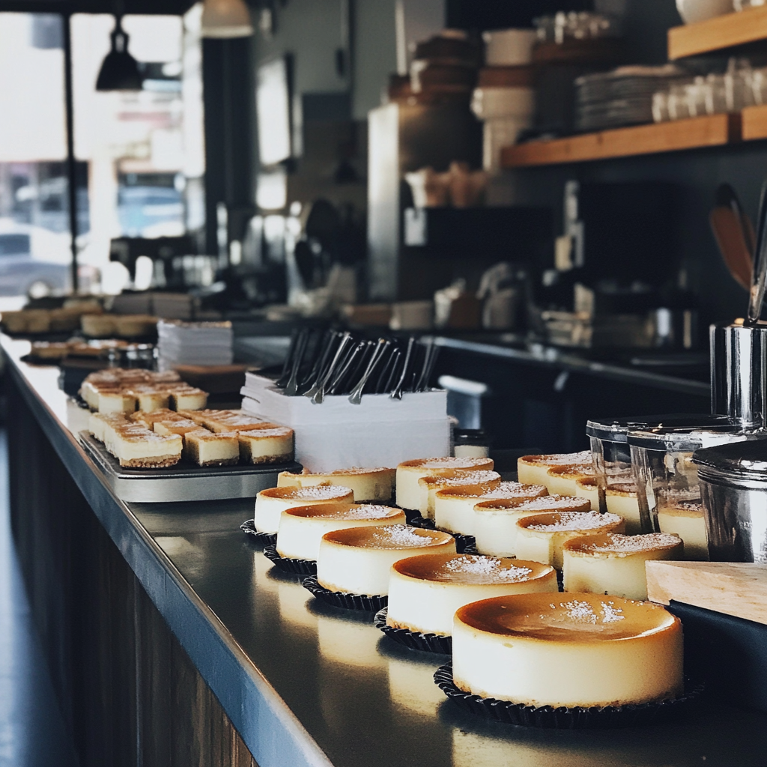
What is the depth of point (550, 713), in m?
0.877
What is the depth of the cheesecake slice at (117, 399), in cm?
245.9
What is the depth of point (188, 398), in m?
2.467
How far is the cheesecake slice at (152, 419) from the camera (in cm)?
217.0
